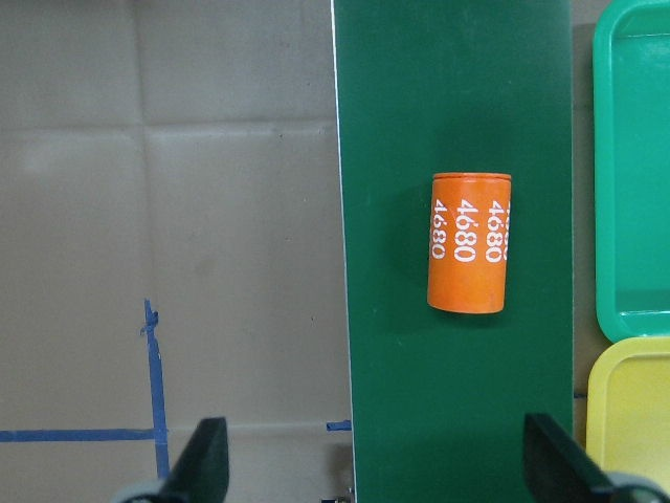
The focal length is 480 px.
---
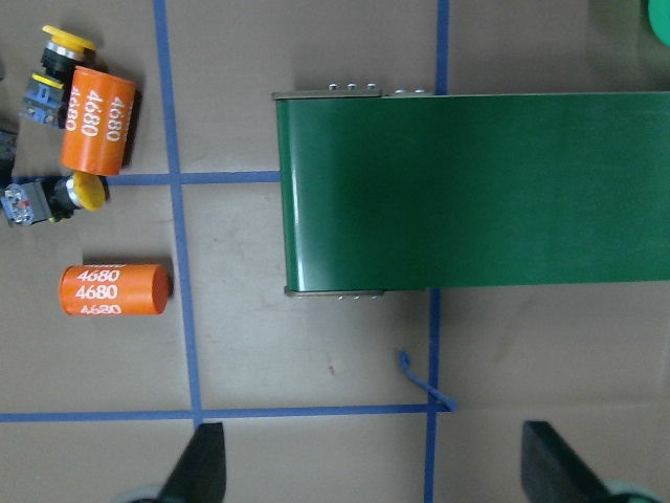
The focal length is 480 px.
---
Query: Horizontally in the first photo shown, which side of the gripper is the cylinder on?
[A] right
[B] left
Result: [A] right
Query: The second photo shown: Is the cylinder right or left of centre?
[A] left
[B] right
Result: [A] left
